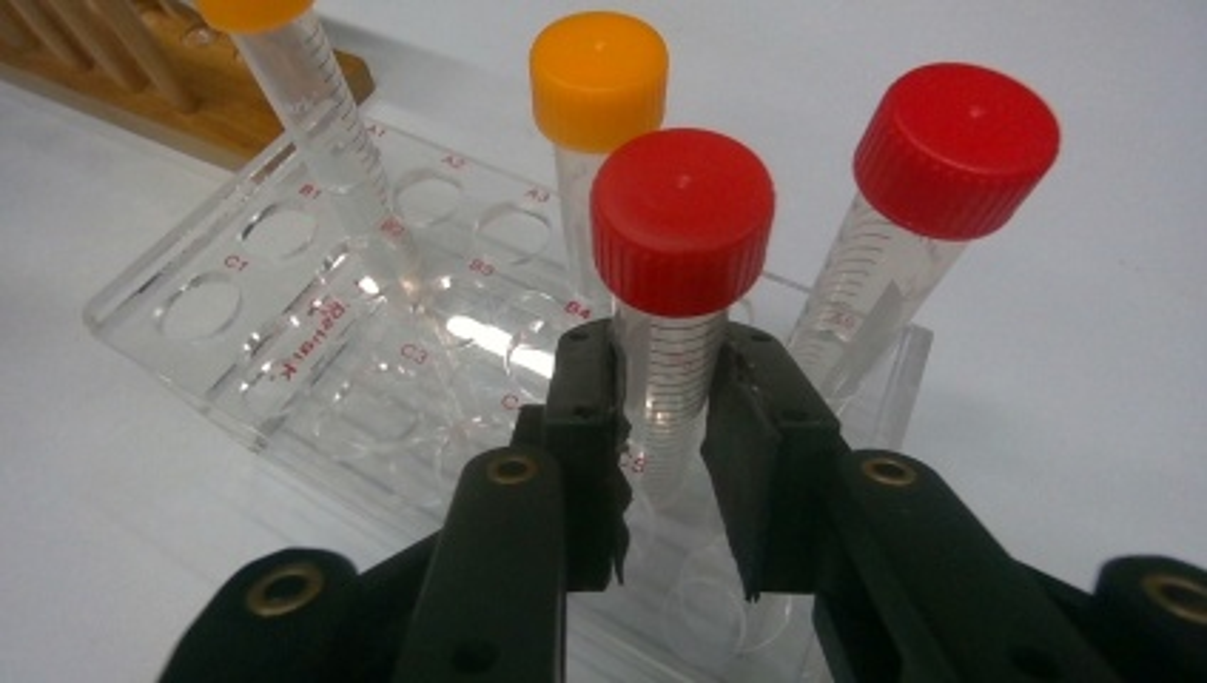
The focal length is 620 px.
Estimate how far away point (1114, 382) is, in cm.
19.6
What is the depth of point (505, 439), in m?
0.116
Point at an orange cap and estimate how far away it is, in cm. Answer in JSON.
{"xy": [596, 61], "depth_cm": 8.9}
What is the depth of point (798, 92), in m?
0.271
